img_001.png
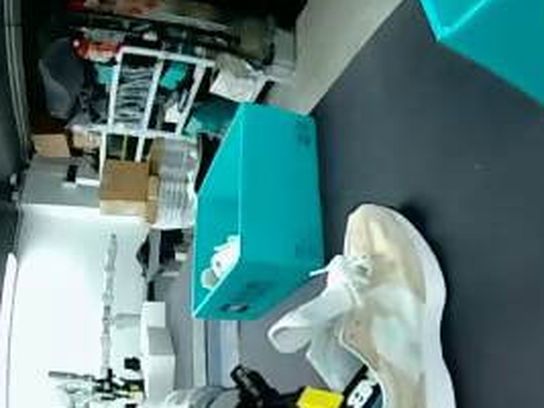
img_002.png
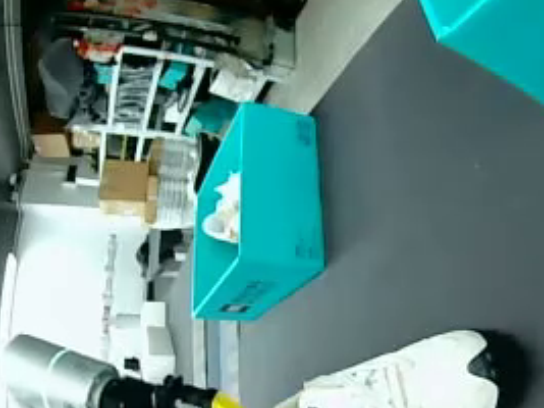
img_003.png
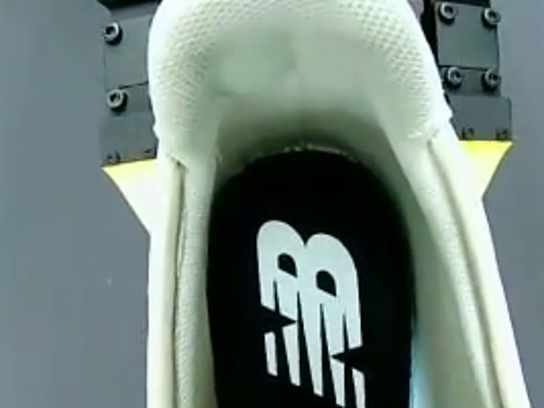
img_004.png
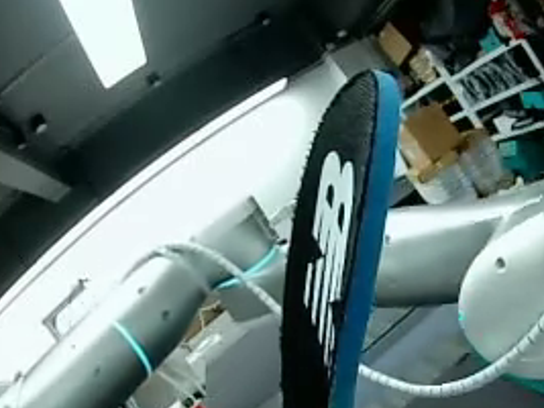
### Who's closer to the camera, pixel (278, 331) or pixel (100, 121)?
pixel (278, 331)

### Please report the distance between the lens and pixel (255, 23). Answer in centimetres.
491.6

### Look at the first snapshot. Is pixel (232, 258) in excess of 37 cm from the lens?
yep

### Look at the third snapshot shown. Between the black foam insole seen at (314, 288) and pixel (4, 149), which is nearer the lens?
black foam insole seen at (314, 288)

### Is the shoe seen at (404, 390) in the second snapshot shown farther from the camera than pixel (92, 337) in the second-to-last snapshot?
yep

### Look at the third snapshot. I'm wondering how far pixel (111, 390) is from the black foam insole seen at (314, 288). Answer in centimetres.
10.4

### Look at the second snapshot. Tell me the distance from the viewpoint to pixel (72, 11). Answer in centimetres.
287.8

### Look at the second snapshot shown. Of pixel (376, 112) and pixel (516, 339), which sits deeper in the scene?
pixel (376, 112)

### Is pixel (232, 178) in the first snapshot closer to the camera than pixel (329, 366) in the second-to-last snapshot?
nope

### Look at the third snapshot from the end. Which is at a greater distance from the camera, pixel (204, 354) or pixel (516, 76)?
pixel (204, 354)

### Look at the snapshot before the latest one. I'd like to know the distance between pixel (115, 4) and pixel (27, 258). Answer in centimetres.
12.6

